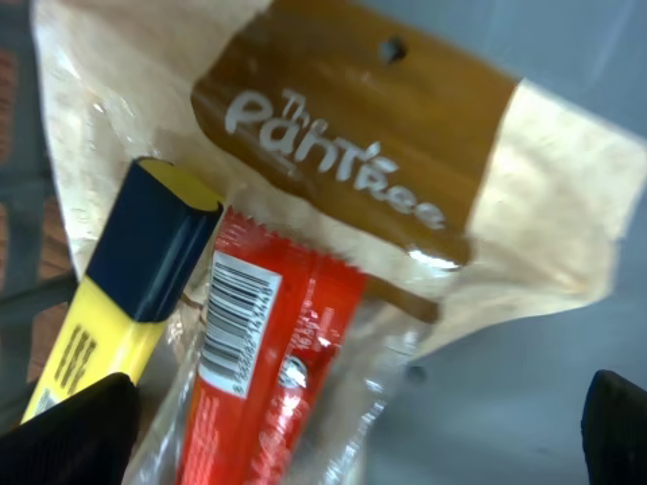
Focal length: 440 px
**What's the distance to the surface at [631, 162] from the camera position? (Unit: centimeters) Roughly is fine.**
11 cm

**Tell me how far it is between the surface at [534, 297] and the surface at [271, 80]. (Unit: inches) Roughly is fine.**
3 in

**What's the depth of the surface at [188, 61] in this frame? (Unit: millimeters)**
102 mm

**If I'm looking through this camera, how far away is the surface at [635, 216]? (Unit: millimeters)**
118 mm

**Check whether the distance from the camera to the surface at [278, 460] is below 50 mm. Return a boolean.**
false

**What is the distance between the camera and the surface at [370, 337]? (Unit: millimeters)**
103 mm

